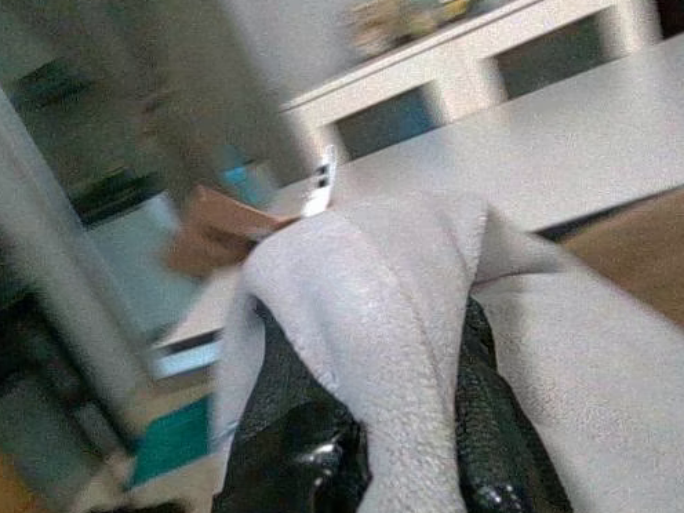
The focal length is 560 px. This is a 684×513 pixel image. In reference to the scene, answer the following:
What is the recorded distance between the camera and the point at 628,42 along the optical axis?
0.951 m

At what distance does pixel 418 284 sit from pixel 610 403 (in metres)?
0.050

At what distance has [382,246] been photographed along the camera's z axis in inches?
2.80

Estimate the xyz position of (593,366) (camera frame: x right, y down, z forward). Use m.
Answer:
(0.045, 0.019, 0.100)

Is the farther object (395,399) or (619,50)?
(619,50)

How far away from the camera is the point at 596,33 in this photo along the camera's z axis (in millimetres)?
956

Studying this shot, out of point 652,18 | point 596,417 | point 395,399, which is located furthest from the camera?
point 652,18

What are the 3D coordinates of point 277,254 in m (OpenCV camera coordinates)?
(-0.009, 0.000, 0.080)

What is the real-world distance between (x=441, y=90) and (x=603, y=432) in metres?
1.007

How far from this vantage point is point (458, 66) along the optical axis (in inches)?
39.68

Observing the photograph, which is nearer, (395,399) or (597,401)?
(395,399)

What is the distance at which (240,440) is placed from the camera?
6.5 cm

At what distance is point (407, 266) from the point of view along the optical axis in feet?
0.225

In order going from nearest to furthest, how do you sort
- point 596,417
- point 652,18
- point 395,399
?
point 395,399 → point 596,417 → point 652,18

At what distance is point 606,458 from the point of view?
8.8cm

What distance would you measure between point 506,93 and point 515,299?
38.78 inches

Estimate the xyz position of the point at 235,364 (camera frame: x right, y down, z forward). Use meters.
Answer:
(-0.019, 0.020, 0.101)

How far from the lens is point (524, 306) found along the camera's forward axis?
0.115m

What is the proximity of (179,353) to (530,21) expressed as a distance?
0.793 meters

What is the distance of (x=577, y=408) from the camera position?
94mm

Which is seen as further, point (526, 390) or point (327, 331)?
point (526, 390)

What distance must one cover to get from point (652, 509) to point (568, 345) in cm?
3.0

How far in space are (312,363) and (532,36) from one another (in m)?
1.043
